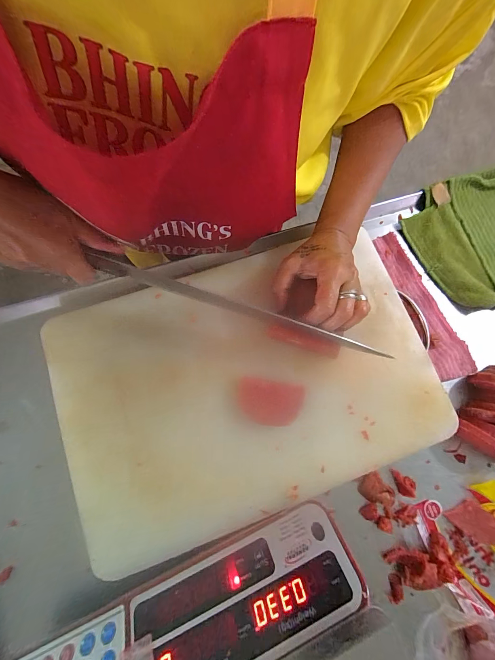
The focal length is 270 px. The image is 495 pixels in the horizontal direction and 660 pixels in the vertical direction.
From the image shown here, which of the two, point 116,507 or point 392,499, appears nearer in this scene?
point 116,507

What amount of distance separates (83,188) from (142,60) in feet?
0.27

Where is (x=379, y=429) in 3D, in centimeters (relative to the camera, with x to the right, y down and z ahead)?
(15.5, 11.7, 31.8)

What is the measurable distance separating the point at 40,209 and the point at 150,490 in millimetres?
292

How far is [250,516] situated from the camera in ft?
0.96

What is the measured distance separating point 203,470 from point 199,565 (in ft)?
0.27

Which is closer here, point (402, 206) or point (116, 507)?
point (116, 507)

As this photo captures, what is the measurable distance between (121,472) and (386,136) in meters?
0.46

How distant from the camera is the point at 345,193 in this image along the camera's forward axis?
31.0 cm

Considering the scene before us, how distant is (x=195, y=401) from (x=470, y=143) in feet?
6.64

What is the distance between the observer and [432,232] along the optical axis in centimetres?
39.5

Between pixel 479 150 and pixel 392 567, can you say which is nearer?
pixel 392 567

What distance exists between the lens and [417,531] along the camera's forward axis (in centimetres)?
31.8

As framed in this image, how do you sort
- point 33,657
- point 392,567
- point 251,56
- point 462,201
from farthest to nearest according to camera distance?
point 462,201, point 392,567, point 33,657, point 251,56

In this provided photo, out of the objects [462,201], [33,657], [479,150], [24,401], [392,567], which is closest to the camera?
[33,657]

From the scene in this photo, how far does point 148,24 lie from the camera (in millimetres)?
135

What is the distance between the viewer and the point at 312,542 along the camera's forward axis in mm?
259

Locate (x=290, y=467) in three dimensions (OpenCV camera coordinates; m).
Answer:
(0.048, 0.156, 0.305)

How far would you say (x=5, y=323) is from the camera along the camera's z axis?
0.36 metres

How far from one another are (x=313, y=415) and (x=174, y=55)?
0.32m

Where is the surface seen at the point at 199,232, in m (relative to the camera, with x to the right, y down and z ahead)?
(-0.049, -0.099, 0.276)

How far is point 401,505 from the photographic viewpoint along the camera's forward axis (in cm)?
31.9

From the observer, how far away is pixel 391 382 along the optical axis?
0.33 m
